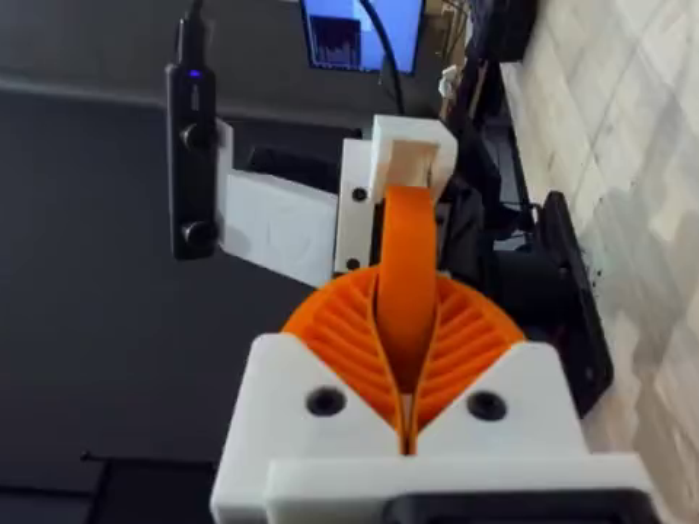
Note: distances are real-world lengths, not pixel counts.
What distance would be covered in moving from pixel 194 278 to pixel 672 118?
101.97 inches

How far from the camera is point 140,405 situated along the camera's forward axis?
2297 millimetres

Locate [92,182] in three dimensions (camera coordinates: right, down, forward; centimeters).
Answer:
(-144.0, -44.9, 310.7)

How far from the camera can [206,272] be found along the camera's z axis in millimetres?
2740

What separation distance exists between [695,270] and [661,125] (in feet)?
0.34

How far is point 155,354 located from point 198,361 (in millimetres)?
199

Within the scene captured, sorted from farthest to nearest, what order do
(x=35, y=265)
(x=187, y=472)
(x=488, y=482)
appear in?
1. (x=35, y=265)
2. (x=187, y=472)
3. (x=488, y=482)

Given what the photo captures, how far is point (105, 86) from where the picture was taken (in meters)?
3.51

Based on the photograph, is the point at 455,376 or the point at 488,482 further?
the point at 455,376

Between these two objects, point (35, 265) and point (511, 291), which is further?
point (35, 265)

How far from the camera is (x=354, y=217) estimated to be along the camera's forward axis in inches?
11.07

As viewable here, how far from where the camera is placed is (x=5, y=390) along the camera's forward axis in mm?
2340

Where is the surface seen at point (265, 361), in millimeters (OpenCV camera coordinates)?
(-23, 27, 149)

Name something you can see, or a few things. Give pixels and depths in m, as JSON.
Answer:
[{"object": "holder", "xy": [407, 150], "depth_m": 0.219}]

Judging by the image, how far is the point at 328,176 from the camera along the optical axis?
14.53 inches

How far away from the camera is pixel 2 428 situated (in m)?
2.24

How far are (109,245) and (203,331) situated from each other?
75.3 centimetres

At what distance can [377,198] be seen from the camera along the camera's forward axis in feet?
0.84
